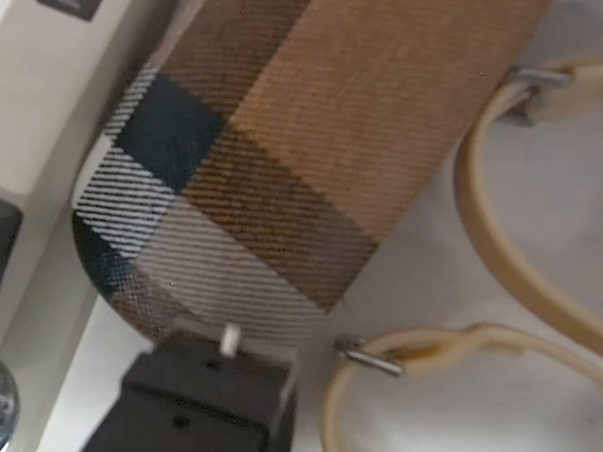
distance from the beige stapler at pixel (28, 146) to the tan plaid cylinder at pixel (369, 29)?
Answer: 68 mm
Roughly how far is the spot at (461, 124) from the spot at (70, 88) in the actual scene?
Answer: 77 mm
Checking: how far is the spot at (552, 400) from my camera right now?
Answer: 150 mm
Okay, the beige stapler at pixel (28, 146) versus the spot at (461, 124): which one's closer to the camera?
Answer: The beige stapler at pixel (28, 146)
